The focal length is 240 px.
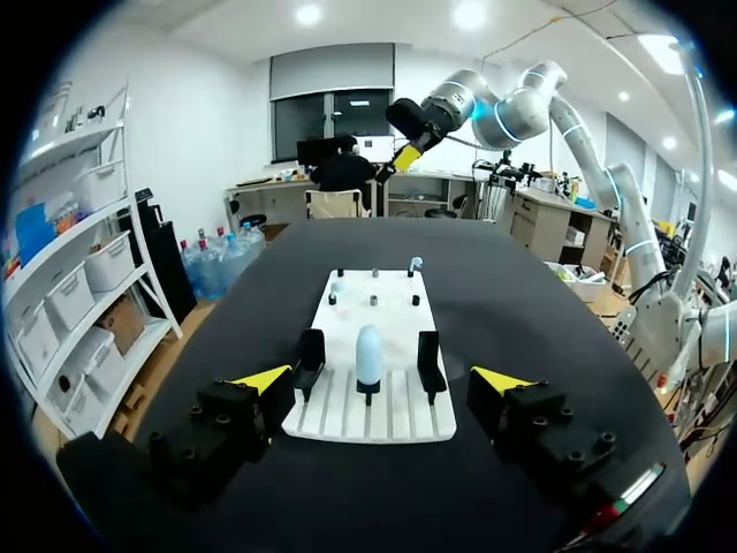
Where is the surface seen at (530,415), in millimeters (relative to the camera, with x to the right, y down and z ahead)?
(42, 38, 51)

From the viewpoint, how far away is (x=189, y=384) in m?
0.205

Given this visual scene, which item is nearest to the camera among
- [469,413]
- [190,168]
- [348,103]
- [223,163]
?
[469,413]

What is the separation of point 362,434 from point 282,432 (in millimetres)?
74

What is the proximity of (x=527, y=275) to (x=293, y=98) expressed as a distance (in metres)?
3.205

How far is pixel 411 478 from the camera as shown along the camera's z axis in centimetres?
14.5

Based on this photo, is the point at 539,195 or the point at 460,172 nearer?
the point at 539,195

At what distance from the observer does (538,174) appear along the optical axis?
5.235 feet

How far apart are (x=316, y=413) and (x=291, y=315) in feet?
0.555

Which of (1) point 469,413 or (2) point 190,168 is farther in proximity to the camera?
(2) point 190,168

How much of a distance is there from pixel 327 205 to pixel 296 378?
172.8 centimetres

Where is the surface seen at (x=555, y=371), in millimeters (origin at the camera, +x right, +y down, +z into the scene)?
(217, 112, 227)

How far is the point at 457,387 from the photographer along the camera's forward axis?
22.7cm

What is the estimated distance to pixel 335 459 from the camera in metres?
0.161

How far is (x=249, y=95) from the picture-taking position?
79.91 inches

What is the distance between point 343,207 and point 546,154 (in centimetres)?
260.6

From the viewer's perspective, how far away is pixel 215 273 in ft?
4.840

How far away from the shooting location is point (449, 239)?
602mm

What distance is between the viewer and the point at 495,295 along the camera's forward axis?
1.240 ft

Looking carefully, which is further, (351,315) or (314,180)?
(314,180)

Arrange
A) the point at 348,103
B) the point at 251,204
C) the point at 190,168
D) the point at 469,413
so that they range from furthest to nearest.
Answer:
the point at 251,204 > the point at 348,103 > the point at 190,168 > the point at 469,413

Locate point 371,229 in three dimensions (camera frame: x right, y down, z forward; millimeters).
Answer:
(-23, -141, 656)

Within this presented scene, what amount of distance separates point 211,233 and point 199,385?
2.383m
